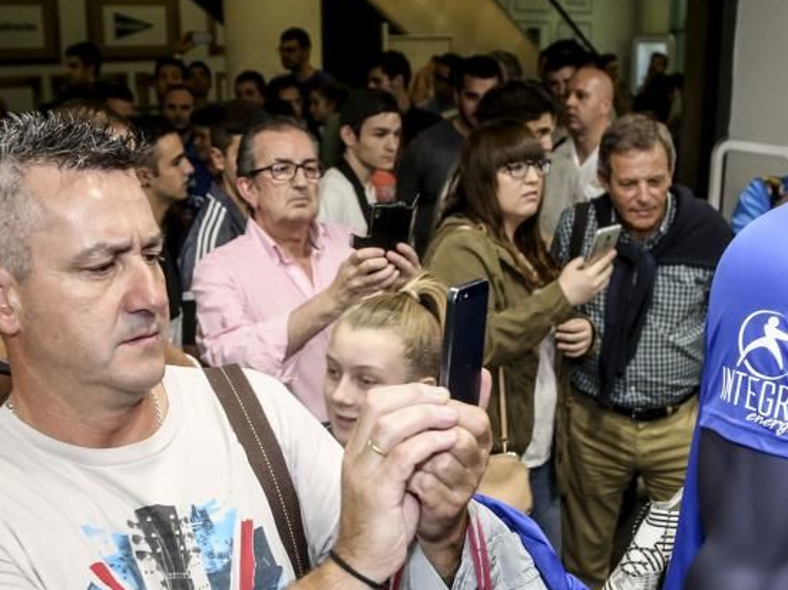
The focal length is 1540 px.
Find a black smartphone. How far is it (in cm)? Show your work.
Pixel: (464, 340)
Edges: (459, 400), (472, 281)
Size in pixels = √((472 - 459)² + (400 - 281)²) = 120 px
Physical size ≈ 11.5 cm
Distance from the camera = focal length × physical size / size in pixels = 1540 × 11.5 / 120 = 147.6 cm
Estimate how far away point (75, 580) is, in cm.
152.3
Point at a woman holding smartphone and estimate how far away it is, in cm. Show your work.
Pixel: (517, 294)
Edges: (489, 125), (558, 546)
Size in pixels = √((558 - 489)² + (546 - 125)²) = 427 px
Physical size ≈ 90.8 cm
Distance from the camera = focal length × physical size / size in pixels = 1540 × 90.8 / 427 = 327.5 cm
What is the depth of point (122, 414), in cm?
159.9
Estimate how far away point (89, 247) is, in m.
1.543
